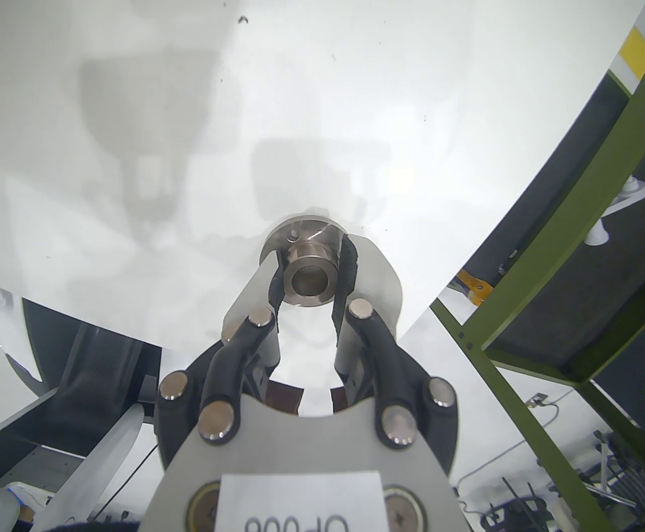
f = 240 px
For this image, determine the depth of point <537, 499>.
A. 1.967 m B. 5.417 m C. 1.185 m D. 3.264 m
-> A
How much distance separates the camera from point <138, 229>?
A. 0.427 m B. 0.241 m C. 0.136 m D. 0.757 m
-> C
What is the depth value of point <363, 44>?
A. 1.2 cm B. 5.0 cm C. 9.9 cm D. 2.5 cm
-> C
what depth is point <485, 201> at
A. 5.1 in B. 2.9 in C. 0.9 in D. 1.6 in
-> A
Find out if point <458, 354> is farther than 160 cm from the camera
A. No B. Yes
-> A
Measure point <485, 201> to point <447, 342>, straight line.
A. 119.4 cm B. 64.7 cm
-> A
